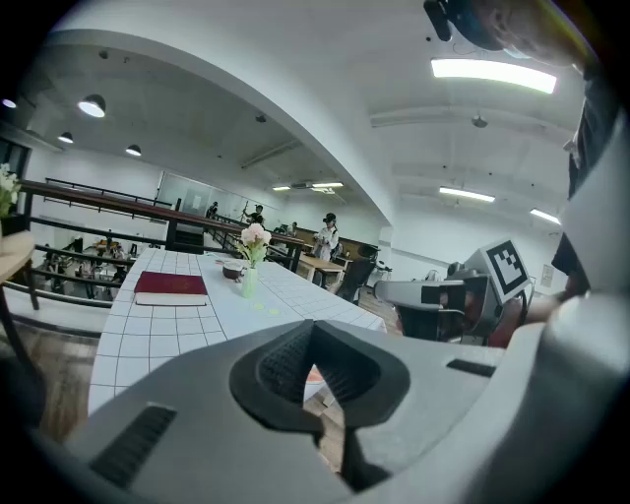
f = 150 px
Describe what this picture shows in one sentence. A fisheye view past a gripper's dark jaws shows a table with a white grid-patterned cloth, a dark red book and a vase of pale pink flowers, in a large room with railings and people in the background.
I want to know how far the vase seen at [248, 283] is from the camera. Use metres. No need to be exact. The vase seen at [248, 283] sits about 0.6 m away.
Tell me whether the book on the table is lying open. No, it's closed.
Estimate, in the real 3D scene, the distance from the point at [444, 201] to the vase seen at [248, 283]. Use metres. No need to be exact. approx 5.3 m
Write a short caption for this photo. Gripper facing a table with book and flowers
